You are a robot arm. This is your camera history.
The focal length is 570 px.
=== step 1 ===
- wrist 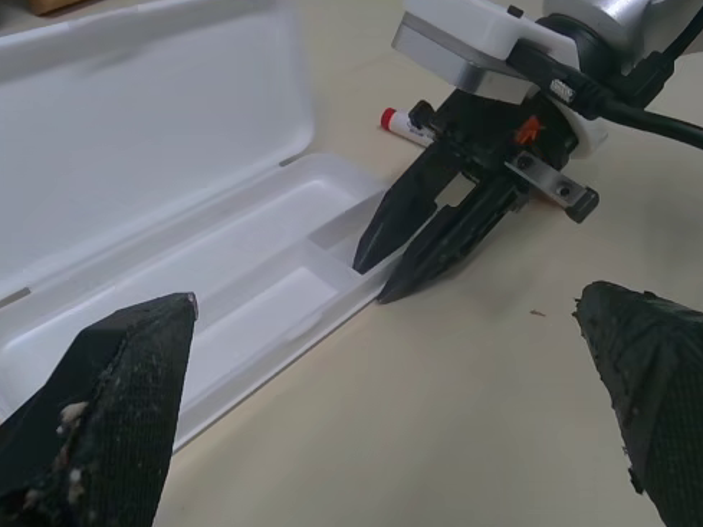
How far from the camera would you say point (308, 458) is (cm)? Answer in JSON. {"value_cm": 21.4}
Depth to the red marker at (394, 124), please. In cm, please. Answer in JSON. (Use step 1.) {"value_cm": 40.5}
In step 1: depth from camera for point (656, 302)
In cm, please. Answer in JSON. {"value_cm": 8.5}
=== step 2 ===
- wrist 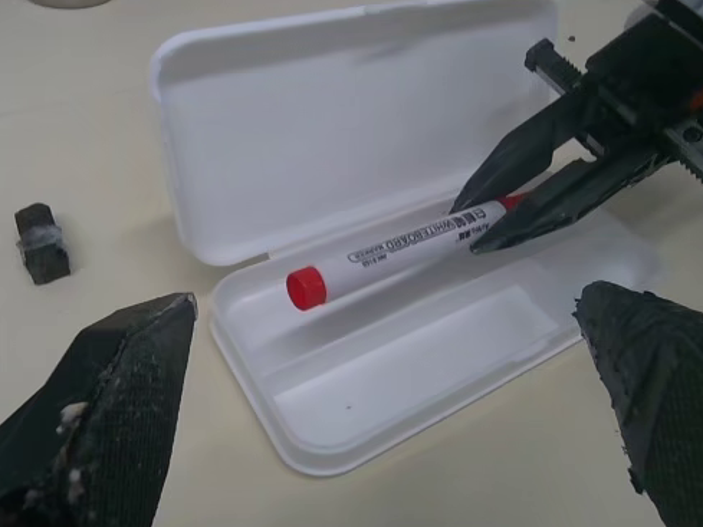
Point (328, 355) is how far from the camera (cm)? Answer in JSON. {"value_cm": 23.8}
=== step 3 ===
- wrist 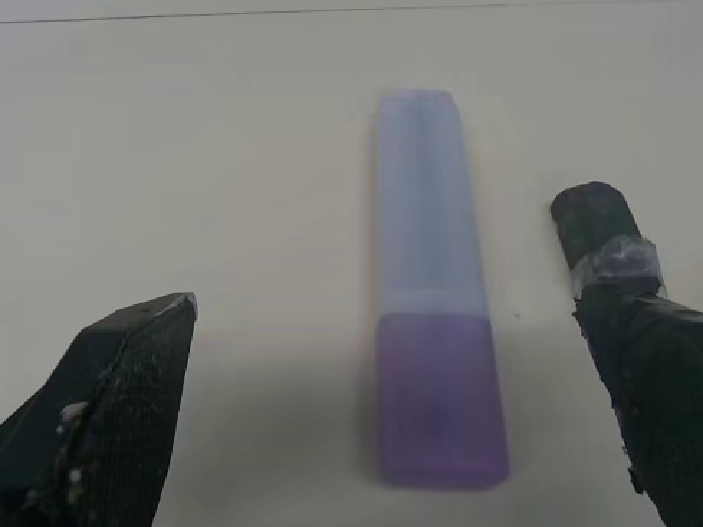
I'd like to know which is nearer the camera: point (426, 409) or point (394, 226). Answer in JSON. {"value": "point (426, 409)"}
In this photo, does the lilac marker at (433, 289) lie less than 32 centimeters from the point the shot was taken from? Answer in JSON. {"value": true}
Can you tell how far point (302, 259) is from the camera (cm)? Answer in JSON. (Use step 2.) {"value_cm": 26.2}
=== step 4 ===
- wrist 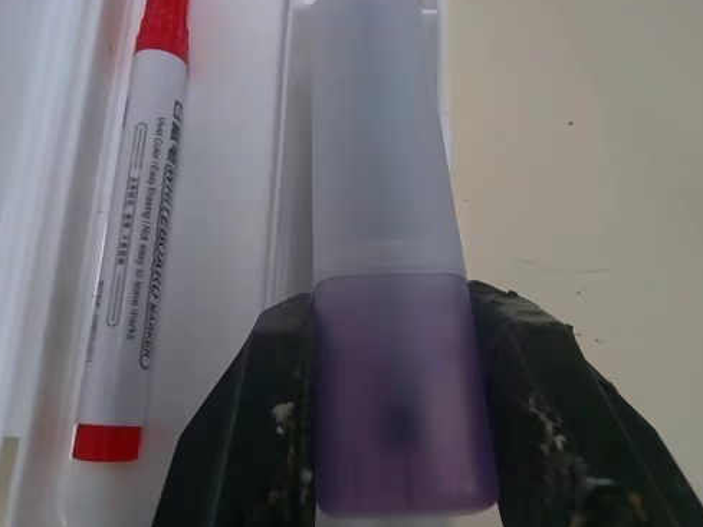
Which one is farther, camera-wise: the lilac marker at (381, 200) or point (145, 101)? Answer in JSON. {"value": "point (145, 101)"}
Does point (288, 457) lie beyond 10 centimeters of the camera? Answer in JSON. {"value": false}
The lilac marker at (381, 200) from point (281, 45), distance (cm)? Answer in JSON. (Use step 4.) {"value_cm": 7.9}
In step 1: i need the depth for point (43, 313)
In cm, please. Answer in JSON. {"value_cm": 25.2}
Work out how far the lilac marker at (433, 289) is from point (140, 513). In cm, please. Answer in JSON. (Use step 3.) {"value_cm": 8.8}
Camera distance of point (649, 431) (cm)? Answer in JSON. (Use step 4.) {"value_cm": 6.2}
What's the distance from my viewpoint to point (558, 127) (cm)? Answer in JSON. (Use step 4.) {"value_cm": 16.1}
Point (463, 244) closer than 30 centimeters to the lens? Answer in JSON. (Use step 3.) {"value": true}
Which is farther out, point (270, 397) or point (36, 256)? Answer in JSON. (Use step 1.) {"value": "point (36, 256)"}
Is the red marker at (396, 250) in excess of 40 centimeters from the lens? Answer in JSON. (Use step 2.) {"value": false}
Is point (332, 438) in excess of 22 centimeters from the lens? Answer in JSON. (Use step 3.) {"value": false}
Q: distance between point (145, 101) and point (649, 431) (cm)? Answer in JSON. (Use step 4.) {"value_cm": 12.3}
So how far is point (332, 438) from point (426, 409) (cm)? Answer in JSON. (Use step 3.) {"value_cm": 2.3}
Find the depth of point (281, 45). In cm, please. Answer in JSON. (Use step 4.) {"value_cm": 15.6}
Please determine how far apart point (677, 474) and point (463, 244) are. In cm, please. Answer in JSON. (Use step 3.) {"value_cm": 8.6}
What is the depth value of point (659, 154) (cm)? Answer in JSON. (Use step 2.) {"value_cm": 22.7}
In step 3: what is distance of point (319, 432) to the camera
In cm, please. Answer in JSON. {"value_cm": 13.1}
